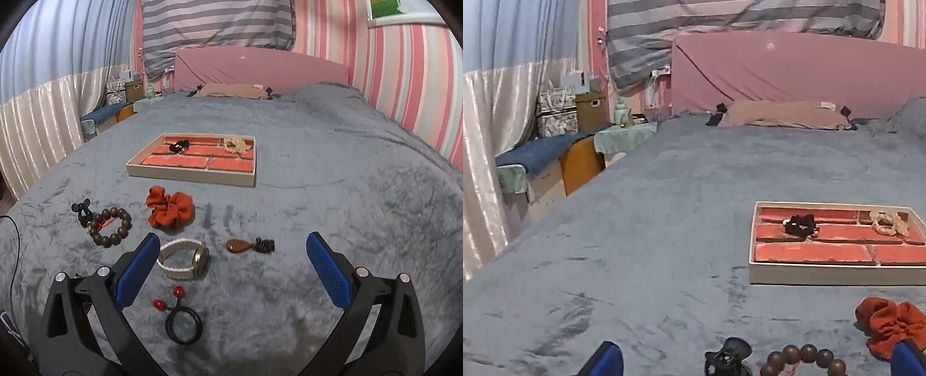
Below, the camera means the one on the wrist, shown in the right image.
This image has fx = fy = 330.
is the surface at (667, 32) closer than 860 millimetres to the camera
No

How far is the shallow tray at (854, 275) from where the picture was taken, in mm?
Estimated at 417 millimetres.

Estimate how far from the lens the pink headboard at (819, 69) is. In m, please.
1.855 metres from the camera.

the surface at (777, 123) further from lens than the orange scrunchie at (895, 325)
Yes

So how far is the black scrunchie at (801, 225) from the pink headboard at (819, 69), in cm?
Somewhere around 158.4 centimetres.

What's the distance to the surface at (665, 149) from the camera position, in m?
Depth: 1.287 metres.

